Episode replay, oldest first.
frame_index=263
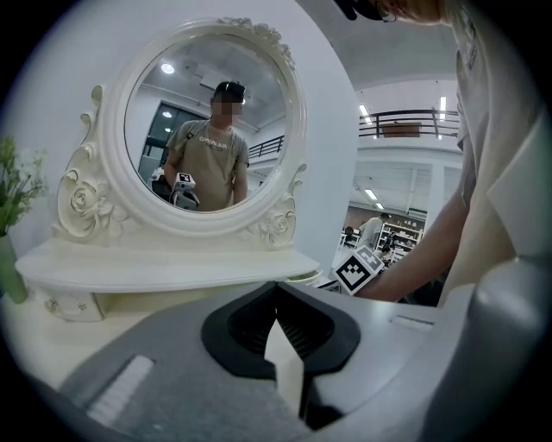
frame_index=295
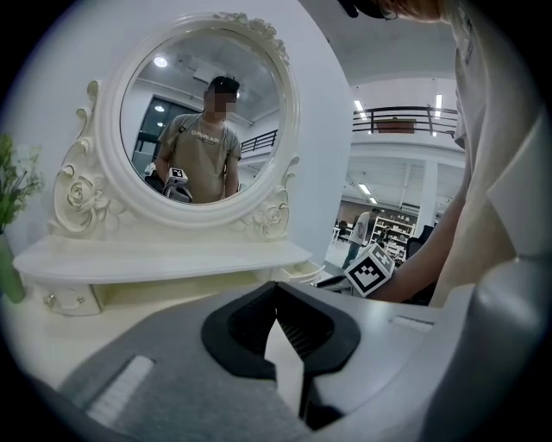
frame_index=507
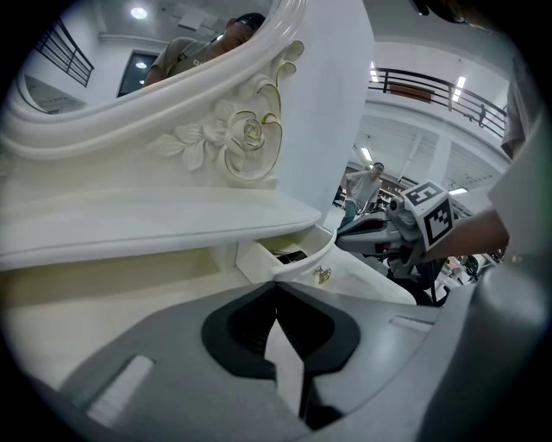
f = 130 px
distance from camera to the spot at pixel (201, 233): 0.09 m
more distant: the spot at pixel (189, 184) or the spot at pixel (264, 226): the spot at pixel (189, 184)
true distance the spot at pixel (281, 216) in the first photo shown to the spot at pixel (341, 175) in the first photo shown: 0.55 m
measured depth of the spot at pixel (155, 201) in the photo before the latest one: 0.21 m
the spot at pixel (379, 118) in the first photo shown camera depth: 2.14 m
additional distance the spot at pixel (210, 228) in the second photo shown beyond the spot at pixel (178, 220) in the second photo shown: 0.07 m
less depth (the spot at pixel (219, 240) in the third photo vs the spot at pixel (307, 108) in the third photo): the spot at pixel (219, 240) in the third photo
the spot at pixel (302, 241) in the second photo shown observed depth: 0.66 m
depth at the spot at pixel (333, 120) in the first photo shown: 0.56 m
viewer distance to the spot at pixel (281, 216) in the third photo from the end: 0.42 m
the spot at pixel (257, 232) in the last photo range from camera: 0.12 m
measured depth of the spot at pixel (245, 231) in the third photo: 0.12 m
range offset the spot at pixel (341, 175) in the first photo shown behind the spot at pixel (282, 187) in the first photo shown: 0.33 m
